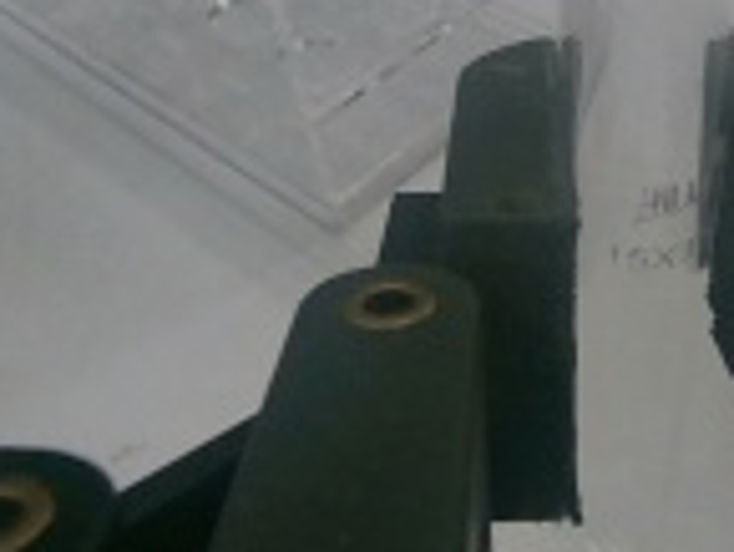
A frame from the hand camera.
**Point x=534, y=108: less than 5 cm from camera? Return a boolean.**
false

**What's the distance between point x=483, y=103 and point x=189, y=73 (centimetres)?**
20.8

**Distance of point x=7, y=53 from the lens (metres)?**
0.314

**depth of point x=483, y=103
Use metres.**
0.092

